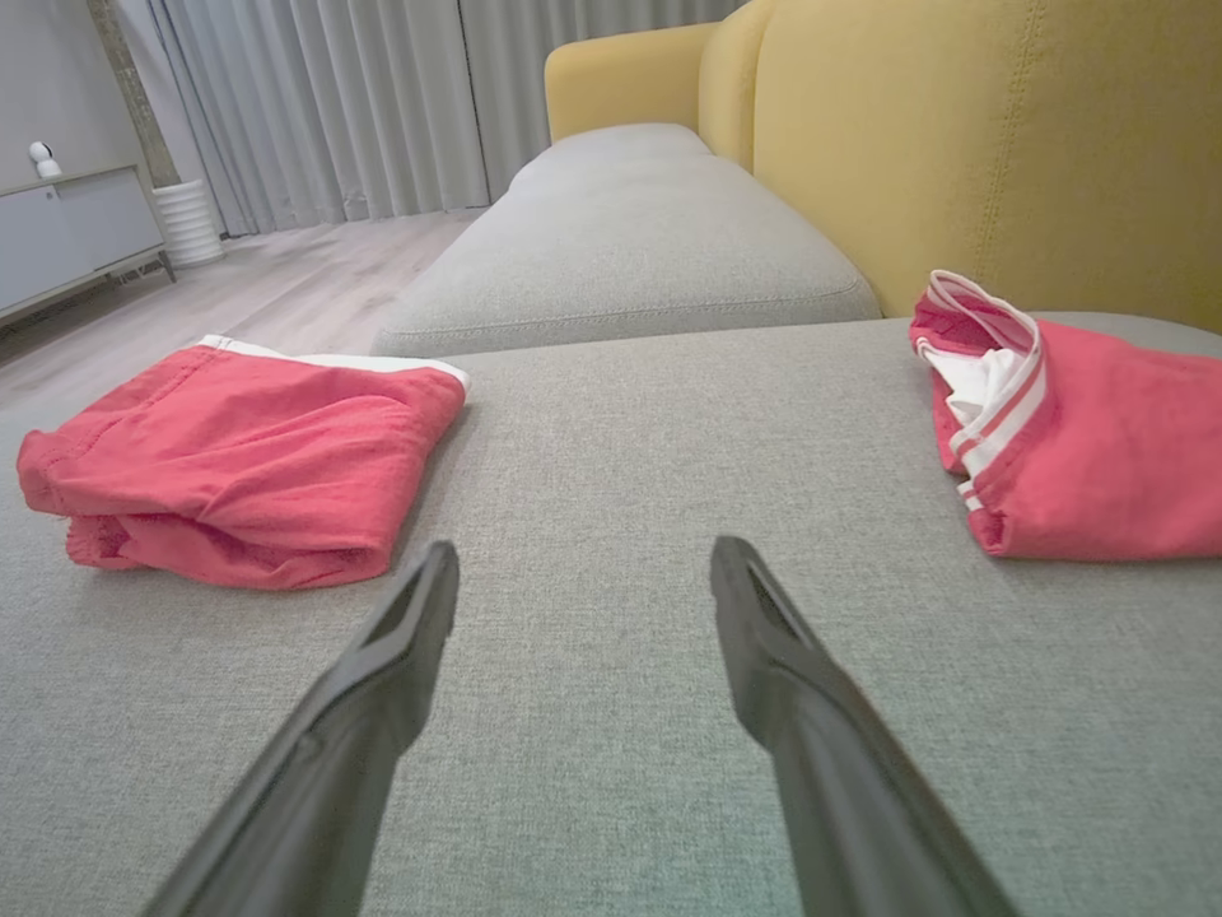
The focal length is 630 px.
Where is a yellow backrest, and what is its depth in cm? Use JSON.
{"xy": [1080, 150], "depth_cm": 47.0}
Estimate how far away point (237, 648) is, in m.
0.222
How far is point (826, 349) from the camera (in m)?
0.381
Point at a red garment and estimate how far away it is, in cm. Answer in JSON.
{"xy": [232, 475], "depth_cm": 24.2}
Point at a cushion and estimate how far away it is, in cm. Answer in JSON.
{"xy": [633, 243], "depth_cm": 72.8}
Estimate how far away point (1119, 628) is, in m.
0.190
